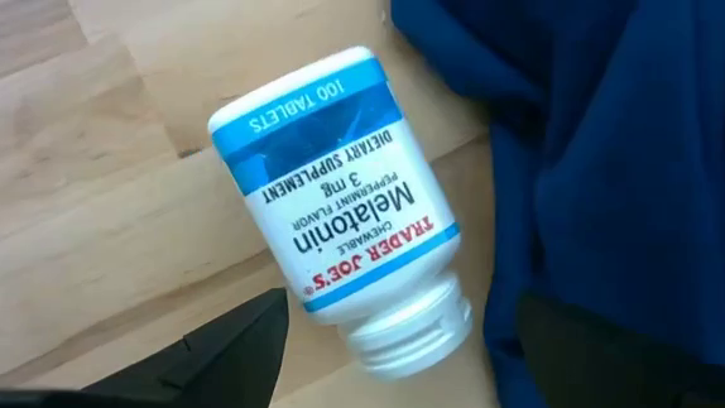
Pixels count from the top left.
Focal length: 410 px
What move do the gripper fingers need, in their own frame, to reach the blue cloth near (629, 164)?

Right: 1.9 inches; up: 1.5 inches; back: 0.2 inches

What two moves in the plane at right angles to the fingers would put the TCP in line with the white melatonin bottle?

Left: 0.6 inches; up: 1.0 inches

